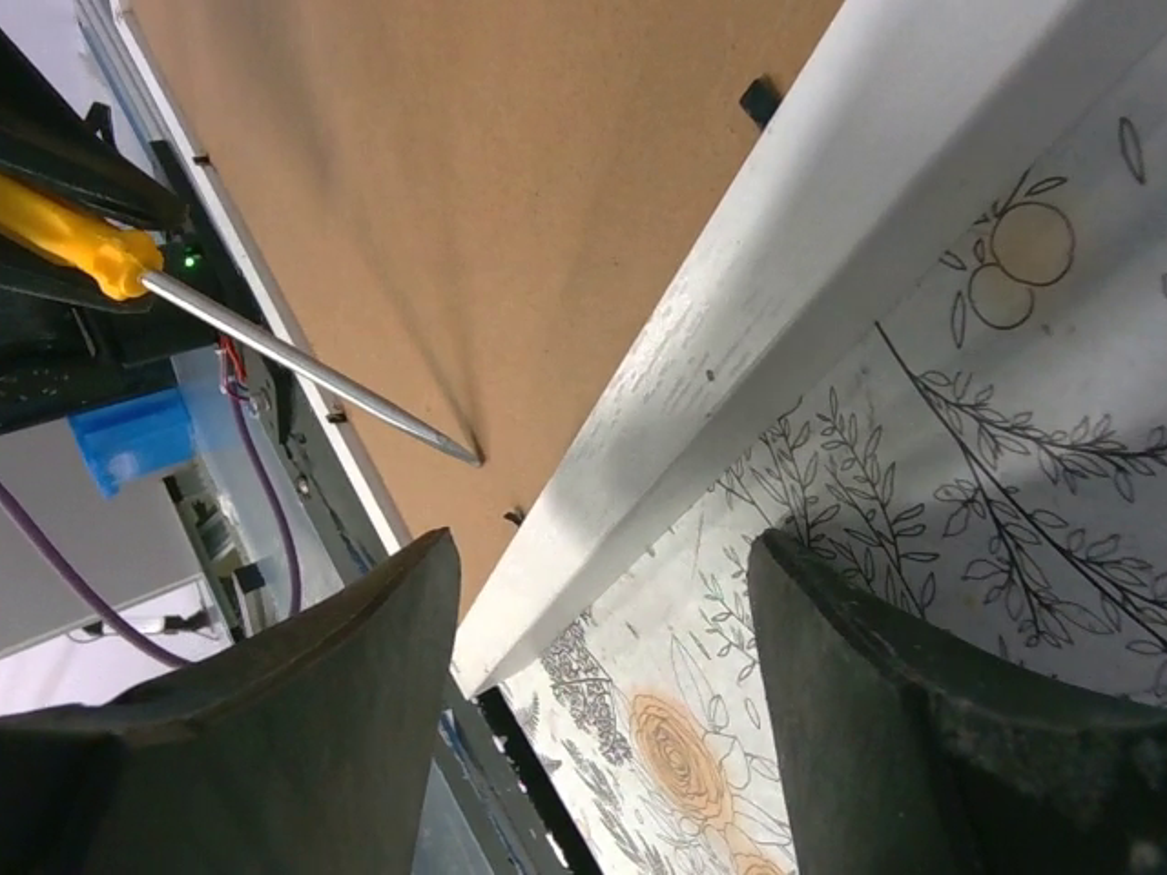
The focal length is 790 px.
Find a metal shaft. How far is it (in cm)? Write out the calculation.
Pixel: (163, 283)
Edge pixels: (144, 274), (478, 464)
Span in the image = sqrt((478 - 144)**2 + (464 - 274)**2) = 384 px
Physical span ~ 9.1 cm
Depth = focal length * physical span / span in the image = 790 * 9.1 / 384 = 18.7 cm
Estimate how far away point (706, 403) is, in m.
0.11
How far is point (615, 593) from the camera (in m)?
0.21
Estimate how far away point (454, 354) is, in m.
0.19
